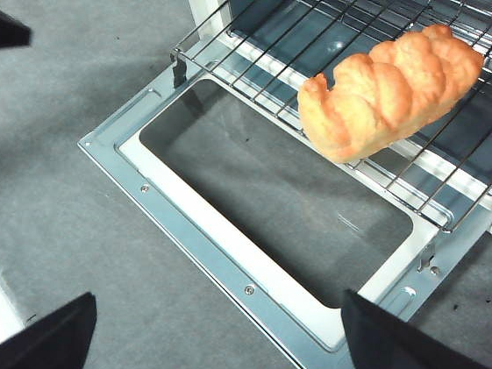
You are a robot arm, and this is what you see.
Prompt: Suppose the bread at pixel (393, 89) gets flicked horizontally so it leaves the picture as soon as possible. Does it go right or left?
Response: right

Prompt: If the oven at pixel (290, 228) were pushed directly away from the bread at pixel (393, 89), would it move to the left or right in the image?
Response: left

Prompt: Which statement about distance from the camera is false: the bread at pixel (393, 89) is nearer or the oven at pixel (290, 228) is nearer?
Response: the oven is nearer

